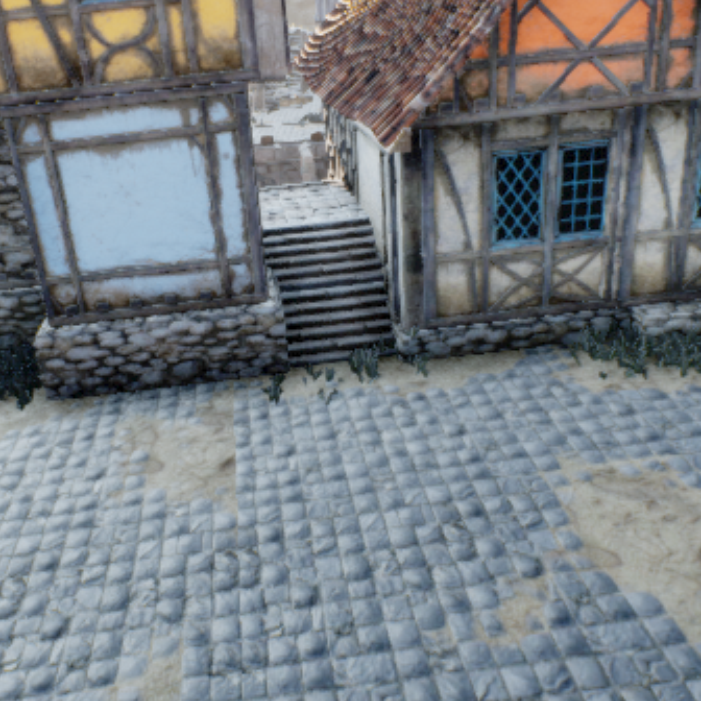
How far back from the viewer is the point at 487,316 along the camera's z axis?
9.63m

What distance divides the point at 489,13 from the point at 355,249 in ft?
14.9

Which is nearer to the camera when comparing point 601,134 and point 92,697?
point 92,697

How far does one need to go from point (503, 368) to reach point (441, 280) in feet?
4.62

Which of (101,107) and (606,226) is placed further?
(606,226)

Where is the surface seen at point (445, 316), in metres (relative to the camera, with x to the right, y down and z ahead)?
(1.27, -0.55, 9.57)

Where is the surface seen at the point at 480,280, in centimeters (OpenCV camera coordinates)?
(173, -102, 939)

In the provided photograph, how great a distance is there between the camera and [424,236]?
29.1 feet

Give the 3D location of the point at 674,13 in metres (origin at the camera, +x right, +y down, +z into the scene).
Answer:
(3.65, -3.85, 7.55)

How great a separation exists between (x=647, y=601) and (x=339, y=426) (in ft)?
11.5

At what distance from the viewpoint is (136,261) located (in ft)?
28.1

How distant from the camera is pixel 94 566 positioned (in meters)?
6.60

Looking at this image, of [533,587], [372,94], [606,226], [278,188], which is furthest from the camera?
[278,188]

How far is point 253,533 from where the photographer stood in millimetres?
6958

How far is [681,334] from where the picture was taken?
9.41 metres

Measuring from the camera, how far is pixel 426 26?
27.4 ft

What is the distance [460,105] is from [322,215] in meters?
3.83

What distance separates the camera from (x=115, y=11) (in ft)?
23.1

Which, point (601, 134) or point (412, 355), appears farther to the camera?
point (412, 355)

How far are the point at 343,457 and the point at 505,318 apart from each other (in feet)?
10.9

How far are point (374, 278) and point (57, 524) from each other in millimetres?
5518

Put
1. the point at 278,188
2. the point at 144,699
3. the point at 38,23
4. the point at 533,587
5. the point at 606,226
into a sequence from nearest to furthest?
the point at 144,699, the point at 533,587, the point at 38,23, the point at 606,226, the point at 278,188

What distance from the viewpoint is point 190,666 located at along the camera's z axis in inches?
226
